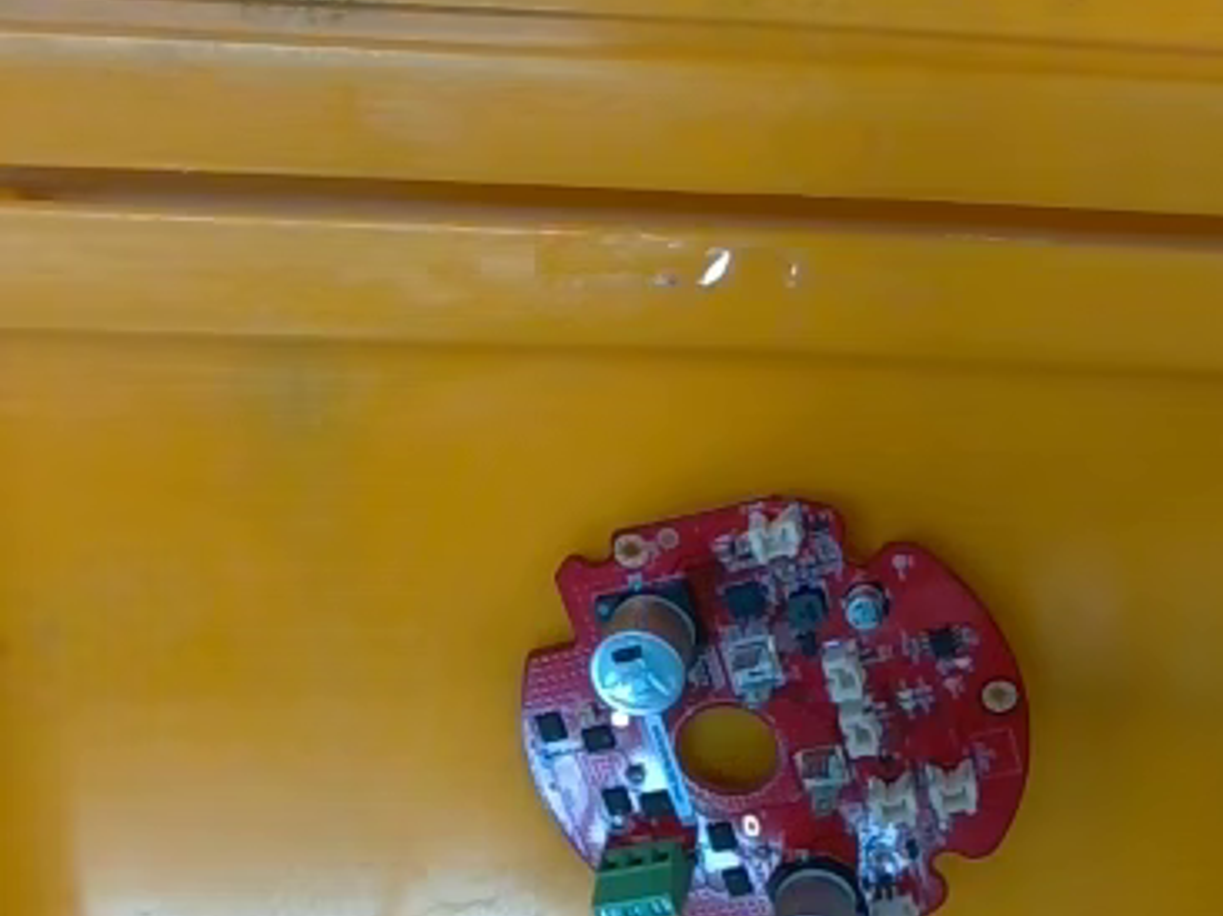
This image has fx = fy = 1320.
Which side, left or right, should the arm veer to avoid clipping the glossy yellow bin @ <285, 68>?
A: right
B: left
A: right
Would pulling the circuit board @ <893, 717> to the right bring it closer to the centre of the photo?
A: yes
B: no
B: no
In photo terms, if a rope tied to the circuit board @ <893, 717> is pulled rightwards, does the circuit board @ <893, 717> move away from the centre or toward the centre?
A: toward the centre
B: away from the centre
B: away from the centre
